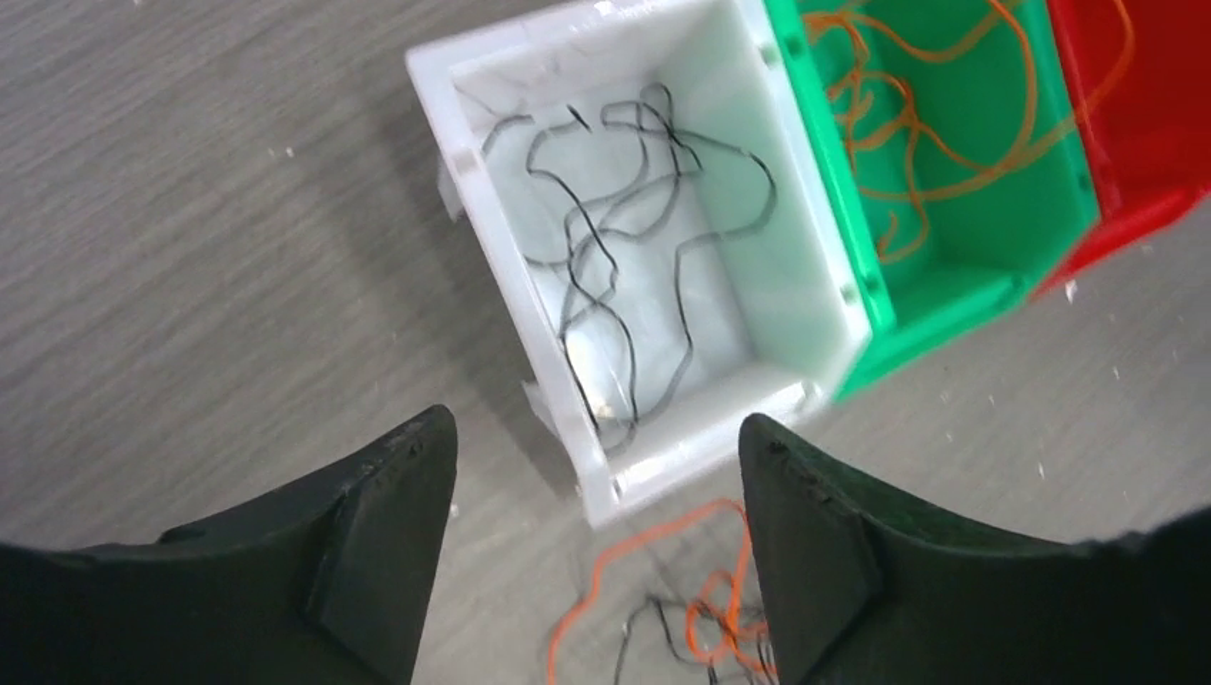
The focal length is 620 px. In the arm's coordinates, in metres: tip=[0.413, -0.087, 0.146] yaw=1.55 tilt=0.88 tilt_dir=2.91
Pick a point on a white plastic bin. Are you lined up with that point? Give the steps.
White plastic bin: at (573, 153)
Spot straight below the gripper: (557, 399)
Gap right in the image ≈ 0.019 m
Gap up in the image ≈ 0.099 m
Image right, in the arm's axes = (cos(yaw), sin(yaw)) = (cos(1.55), sin(1.55)) = (0.021, 1.000)
Image up, in the arm's axes = (-sin(yaw), cos(yaw)) = (-1.000, 0.021)
Move = gap right · image right + gap up · image up = 0.019 · (0.021, 1.000) + 0.099 · (-1.000, 0.021) = (-0.099, 0.021) m
Target = tip + move = (0.413, -0.087) + (-0.099, 0.021) = (0.314, -0.066) m
Distance to move = √((-0.099)² + 0.021²) = 0.101 m
Lined up (within 0.02 m)? 0.101 ≥ 0.02, so no
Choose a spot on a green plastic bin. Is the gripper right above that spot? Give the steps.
Green plastic bin: at (1007, 229)
Spot straight below the gripper: (557, 399)
Gap right in the image ≈ 0.218 m
Gap up in the image ≈ 0.071 m
Image right, in the arm's axes = (cos(yaw), sin(yaw)) = (cos(1.55), sin(1.55)) = (0.021, 1.000)
Image up, in the arm's axes = (-sin(yaw), cos(yaw)) = (-1.000, 0.021)
Move = gap right · image right + gap up · image up = 0.218 · (0.021, 1.000) + 0.071 · (-1.000, 0.021) = (-0.066, 0.219) m
Target = tip + move = (0.413, -0.087) + (-0.066, 0.219) = (0.347, 0.132) m
Distance to move = √((-0.066)² + 0.219²) = 0.229 m
Lined up (within 0.02 m)? 0.229 ≥ 0.02, so no
